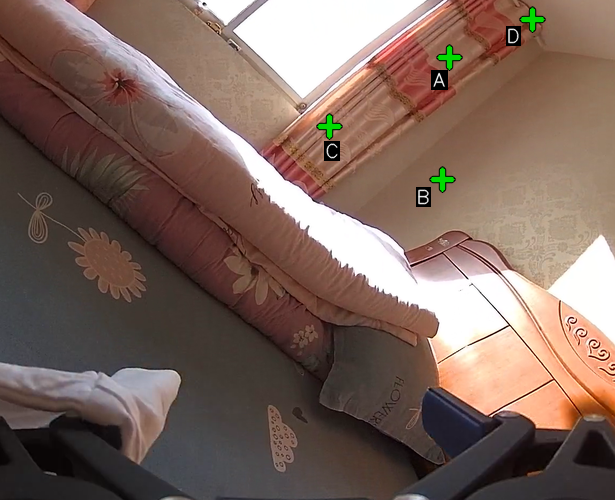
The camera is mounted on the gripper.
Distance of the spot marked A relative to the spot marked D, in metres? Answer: 0.78
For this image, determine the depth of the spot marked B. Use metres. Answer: 2.10
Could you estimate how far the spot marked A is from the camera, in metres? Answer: 2.10
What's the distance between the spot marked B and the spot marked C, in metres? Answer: 0.69
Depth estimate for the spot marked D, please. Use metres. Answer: 2.04
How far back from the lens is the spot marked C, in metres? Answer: 2.17
